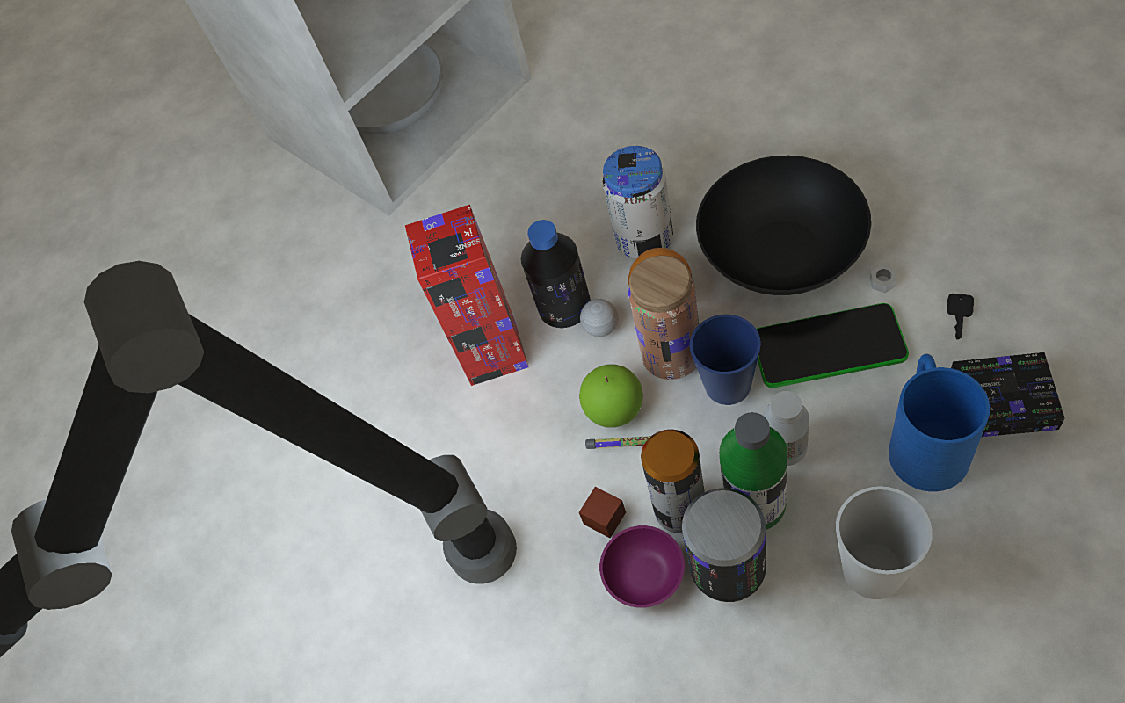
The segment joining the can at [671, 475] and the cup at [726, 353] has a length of 0.224 m.
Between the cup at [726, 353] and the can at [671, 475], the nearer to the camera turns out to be the can.
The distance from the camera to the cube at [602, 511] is 1.040 m.
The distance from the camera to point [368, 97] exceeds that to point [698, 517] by 0.486 m.
